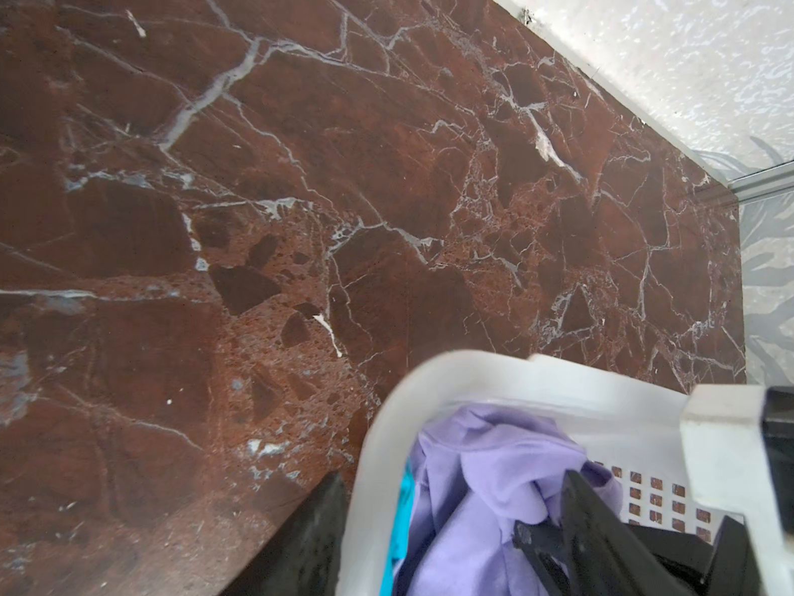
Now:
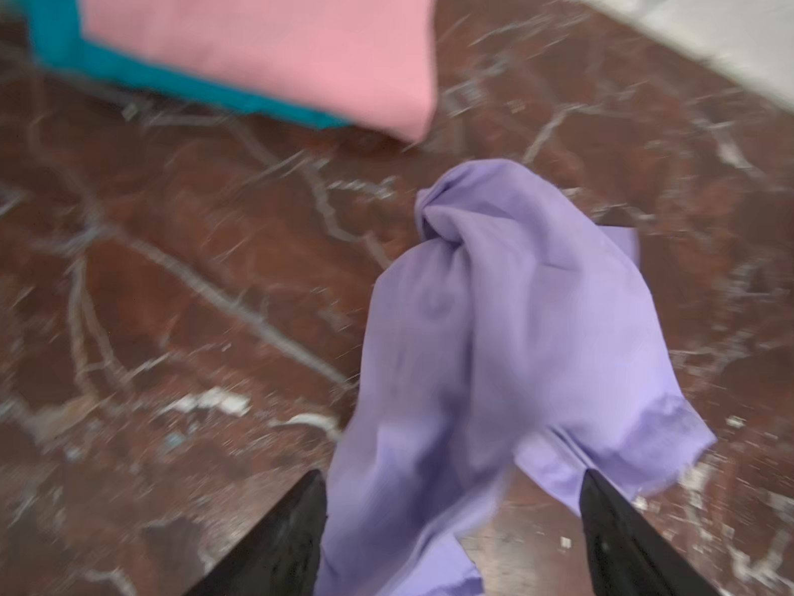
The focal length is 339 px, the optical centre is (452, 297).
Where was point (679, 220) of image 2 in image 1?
[479, 242]
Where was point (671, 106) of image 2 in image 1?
[467, 70]
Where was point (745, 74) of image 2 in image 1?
[566, 43]
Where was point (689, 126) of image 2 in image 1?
[493, 103]
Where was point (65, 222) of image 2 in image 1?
out of view
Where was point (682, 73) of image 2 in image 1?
[483, 24]
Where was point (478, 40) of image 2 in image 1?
out of view
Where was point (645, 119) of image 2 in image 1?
[425, 86]
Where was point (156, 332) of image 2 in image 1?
out of view
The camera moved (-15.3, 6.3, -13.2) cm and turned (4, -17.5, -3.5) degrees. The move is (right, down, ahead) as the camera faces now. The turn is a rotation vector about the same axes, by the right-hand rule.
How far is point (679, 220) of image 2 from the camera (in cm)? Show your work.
Same point in image 1: (479, 242)
Lens distortion: small
With the camera's turn undone = (479, 242) rotated by (-4, 17.5, 3.5) degrees = (591, 268)
Shift in x = 591 - 679 = -88 px
Pixels from centre = 591 - 452 = 139 px
Depth = (focal length * move right - pixels from centre * move ahead) / shift = (339 * (-15.3) - 139 * (-13.2)) / (-88) = (-5186.7 - (-1834.8)) / (-88) = -3351.9 / (-88) = 38.1 cm
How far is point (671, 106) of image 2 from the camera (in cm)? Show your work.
Same point in image 1: (467, 70)
Lens distortion: small, but non-square pixels can throw off triangulation
Depth: about 39.6 cm
